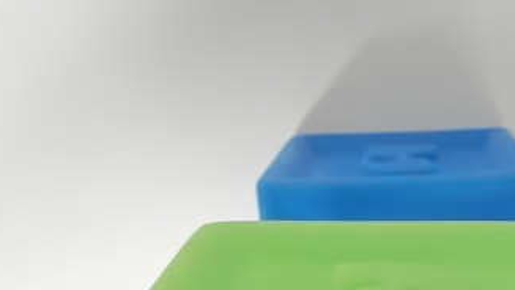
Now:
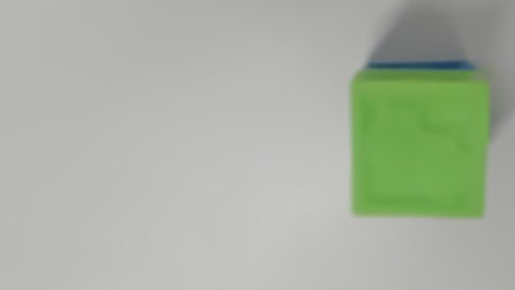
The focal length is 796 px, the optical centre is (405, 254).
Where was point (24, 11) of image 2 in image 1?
out of view
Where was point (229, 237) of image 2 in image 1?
out of view
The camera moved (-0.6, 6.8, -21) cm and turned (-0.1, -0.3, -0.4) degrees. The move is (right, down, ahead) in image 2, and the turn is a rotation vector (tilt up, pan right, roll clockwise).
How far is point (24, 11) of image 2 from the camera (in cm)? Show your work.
Match in image 1: out of view, so can't triangulate
Estimated depth ≈ 40.1 cm
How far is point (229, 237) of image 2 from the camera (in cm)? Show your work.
Match in image 1: out of view, so can't triangulate
Estimated depth ≈ 43.6 cm
